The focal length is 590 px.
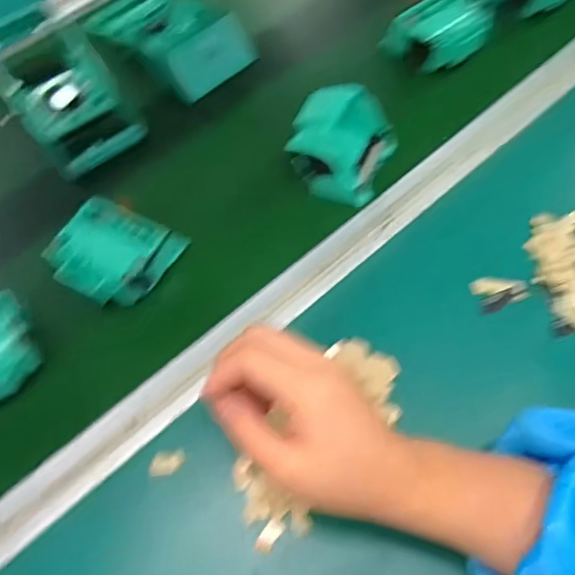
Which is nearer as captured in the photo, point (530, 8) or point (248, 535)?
point (248, 535)

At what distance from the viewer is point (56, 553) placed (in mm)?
369

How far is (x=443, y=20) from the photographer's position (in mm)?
552

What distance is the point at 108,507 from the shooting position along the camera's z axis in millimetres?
382

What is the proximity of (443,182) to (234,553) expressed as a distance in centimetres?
34.2

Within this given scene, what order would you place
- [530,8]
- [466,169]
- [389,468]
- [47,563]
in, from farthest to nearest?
[530,8] > [466,169] > [47,563] > [389,468]

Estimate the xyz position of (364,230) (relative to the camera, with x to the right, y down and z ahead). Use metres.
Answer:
(0.064, -0.047, 0.483)

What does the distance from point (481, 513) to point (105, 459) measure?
245 millimetres

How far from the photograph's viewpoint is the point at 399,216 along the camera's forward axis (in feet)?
1.624

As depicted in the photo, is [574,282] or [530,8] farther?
[530,8]

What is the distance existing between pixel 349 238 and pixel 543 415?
0.677 feet

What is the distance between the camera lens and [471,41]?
54.7 cm

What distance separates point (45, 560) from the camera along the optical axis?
1.205ft

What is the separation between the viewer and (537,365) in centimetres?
54.3

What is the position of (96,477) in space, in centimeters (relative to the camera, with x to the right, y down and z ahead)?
(-12.9, 12.8, 39.2)

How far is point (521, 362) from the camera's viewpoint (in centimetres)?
55.2

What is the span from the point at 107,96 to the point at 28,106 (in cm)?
7.1

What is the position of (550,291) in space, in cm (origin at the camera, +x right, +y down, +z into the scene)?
(20.1, 0.3, 44.5)

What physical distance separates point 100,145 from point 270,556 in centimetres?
38.0

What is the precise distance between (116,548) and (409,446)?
200 millimetres

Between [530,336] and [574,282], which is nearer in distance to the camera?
[574,282]

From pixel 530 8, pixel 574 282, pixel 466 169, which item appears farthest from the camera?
pixel 530 8

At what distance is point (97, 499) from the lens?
15.12 inches
